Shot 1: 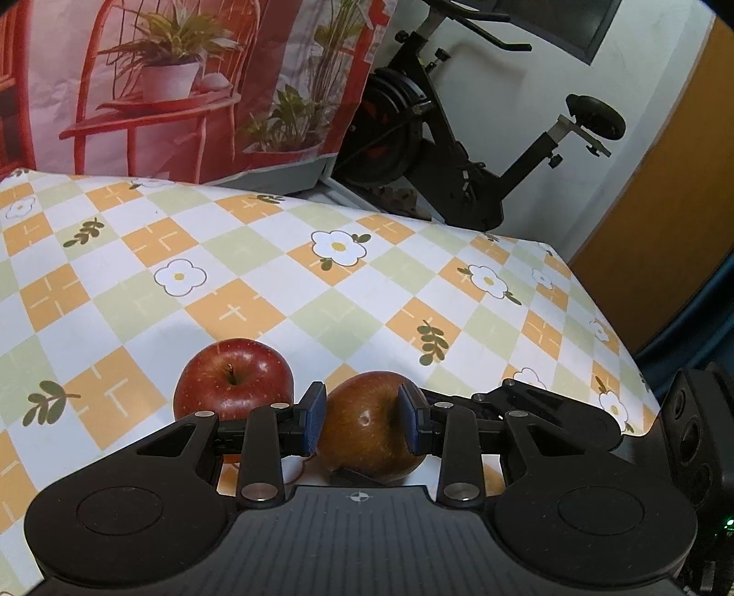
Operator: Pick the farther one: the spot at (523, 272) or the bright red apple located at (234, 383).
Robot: the spot at (523, 272)
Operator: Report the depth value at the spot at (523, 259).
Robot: 47 centimetres
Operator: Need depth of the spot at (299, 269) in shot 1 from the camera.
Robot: 30 centimetres
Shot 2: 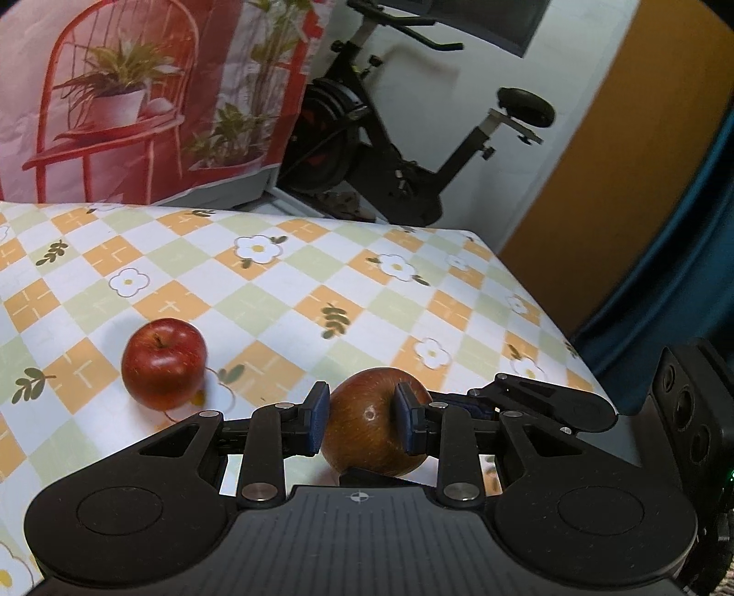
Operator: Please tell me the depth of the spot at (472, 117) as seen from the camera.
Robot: 117 centimetres
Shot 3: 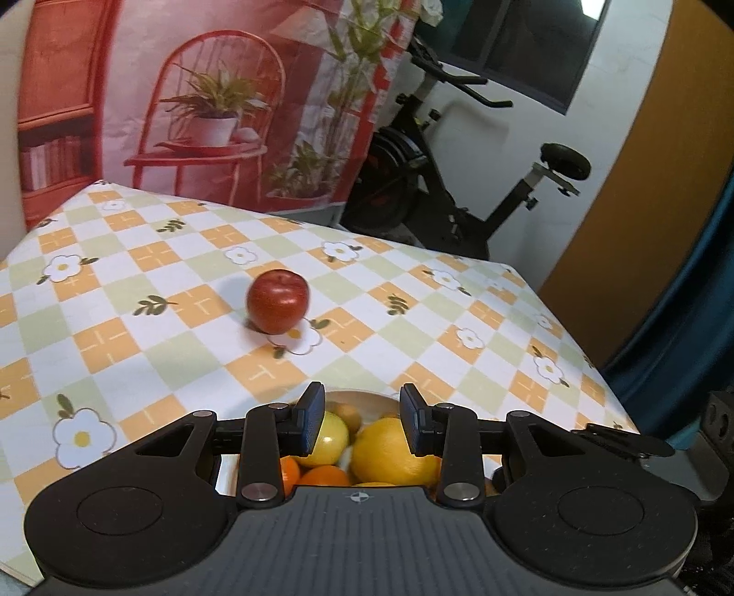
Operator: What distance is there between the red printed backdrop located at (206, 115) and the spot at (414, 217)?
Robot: 97 centimetres
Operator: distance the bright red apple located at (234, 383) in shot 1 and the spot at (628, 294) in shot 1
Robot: 89 centimetres
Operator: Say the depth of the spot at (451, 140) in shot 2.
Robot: 125 centimetres
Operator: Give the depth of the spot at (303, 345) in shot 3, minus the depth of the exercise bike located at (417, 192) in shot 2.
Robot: -83 centimetres
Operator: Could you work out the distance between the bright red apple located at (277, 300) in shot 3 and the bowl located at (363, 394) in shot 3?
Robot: 11 centimetres
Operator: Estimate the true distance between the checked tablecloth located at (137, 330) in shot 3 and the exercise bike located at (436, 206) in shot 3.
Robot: 126 centimetres
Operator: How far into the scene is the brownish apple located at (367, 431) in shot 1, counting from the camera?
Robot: 15 centimetres
